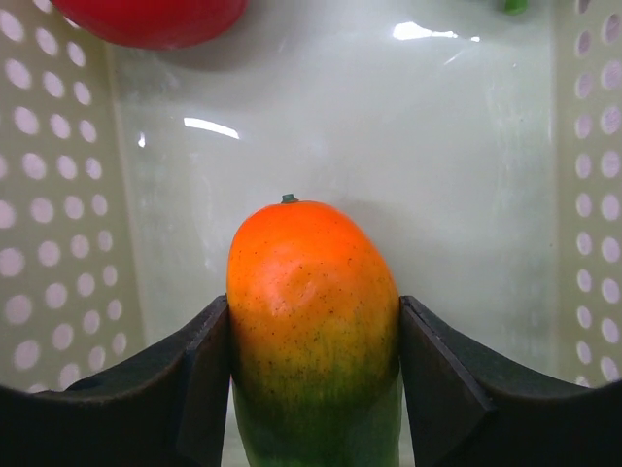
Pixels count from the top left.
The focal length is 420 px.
[request] From this vantage point, how far off is the spot at pixel (438, 208) (centimeters)? Digits only.
[reply] 18.5
[request] Identify whichever of the spot at pixel (267, 307) and the spot at pixel (144, 138) lies farther from the camera.
[reply] spot at pixel (144, 138)
[request] Of the spot at pixel (111, 384) and the spot at pixel (169, 283), which is a longer way from the camera?
[reply] spot at pixel (169, 283)
[request] Tell me how far into the scene the spot at pixel (152, 174) sits, measured from the camera. Use centimeters. Digits only.
[reply] 19.4
